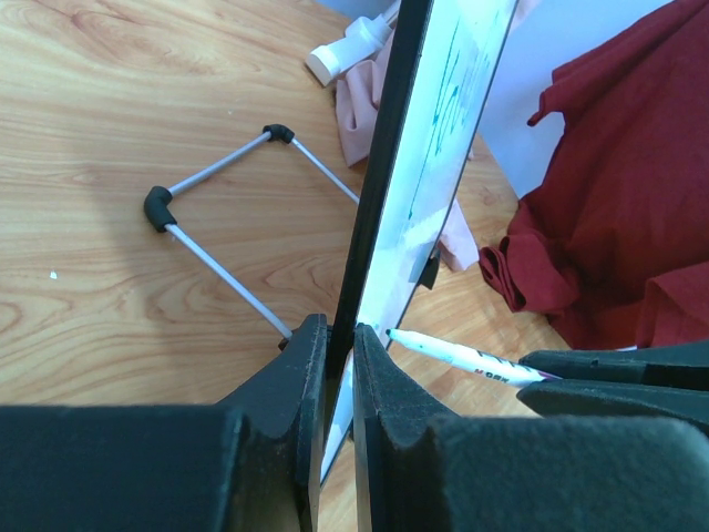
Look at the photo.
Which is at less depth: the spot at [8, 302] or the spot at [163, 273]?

The spot at [8, 302]

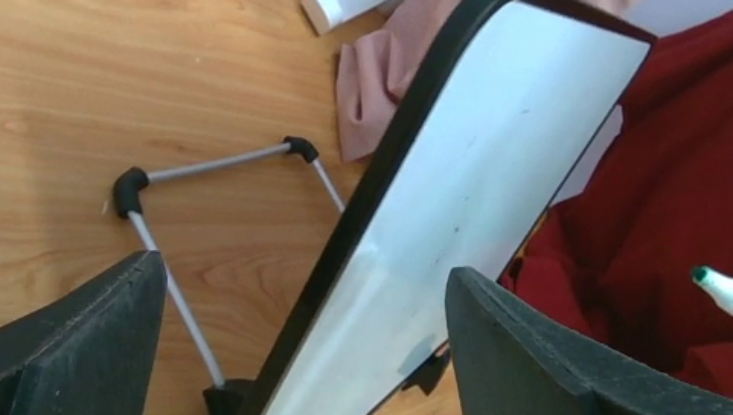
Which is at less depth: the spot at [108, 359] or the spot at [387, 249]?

The spot at [108, 359]

